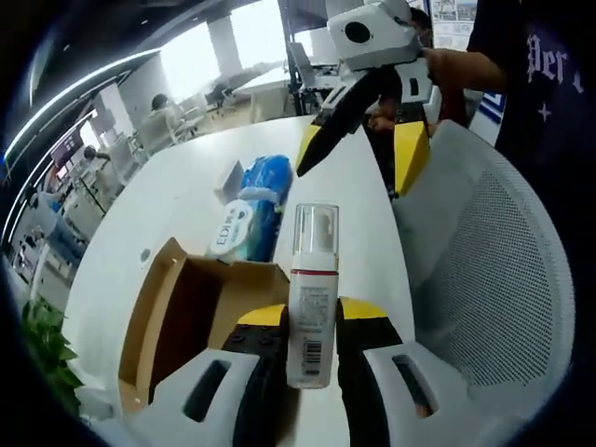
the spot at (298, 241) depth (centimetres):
11.5
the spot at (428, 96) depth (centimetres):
10.7
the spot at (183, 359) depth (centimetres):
19.2
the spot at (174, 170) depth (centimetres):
66.4
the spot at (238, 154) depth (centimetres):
63.3
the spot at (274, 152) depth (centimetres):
59.8
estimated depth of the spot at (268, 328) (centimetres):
8.0
